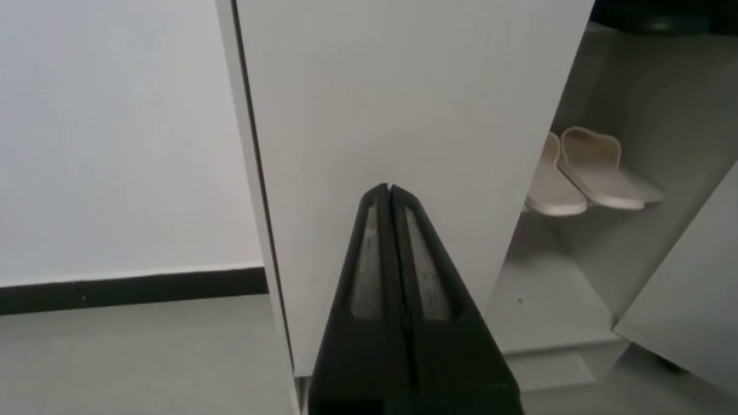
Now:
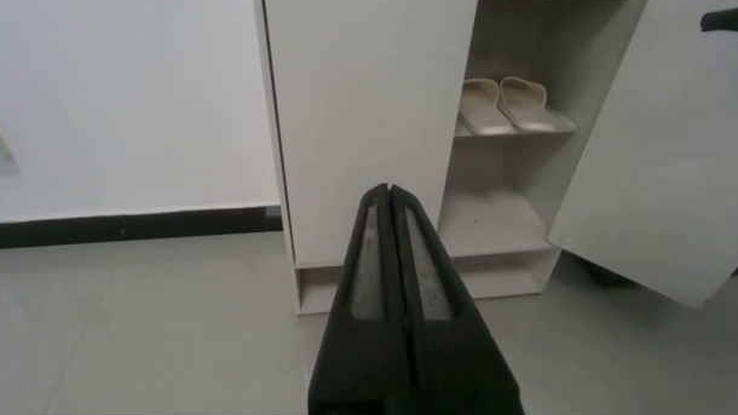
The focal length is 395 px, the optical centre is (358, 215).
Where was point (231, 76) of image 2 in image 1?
[212, 120]
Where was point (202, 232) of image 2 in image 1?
[181, 297]
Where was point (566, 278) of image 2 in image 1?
[624, 361]
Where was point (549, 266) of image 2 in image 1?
[612, 358]
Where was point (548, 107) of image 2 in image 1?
[622, 167]
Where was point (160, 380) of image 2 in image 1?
out of view
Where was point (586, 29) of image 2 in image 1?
[688, 70]
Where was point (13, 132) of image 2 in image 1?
out of view
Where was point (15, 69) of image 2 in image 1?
out of view
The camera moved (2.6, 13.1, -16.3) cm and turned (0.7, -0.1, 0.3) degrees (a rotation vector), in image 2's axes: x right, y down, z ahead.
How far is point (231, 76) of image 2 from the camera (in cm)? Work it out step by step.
Same point in image 1: (212, 120)
Lens distortion: small
With the camera's turn undone = (212, 120) rotated by (-0.7, 0.1, -0.3) degrees = (213, 126)
Parallax in y = 126 − 76 = 50 px
Pixels from centre = 126 − 215 = -89 px
Depth = (focal length × move down − pixels from centre × move ahead) ÷ parallax = (395 × 13.1 − (-89) × (-16.3)) ÷ 50 = (5174.5 − 1450.7) ÷ 50 = 3723.8 ÷ 50 = 74.5 cm
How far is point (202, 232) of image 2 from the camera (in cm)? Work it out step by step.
Same point in image 1: (181, 297)
Lens distortion: small
With the camera's turn undone = (181, 297) rotated by (-0.7, 0.1, -0.3) degrees = (182, 303)
Parallax in y = 303 − 232 = 71 px
Pixels from centre = 303 − 215 = 88 px
Depth = (focal length × move down − pixels from centre × move ahead) ÷ parallax = (395 × 13.1 − 88 × (-16.3)) ÷ 71 = (5174.5 − (-1434.4)) ÷ 71 = 6608.9 ÷ 71 = 93.1 cm
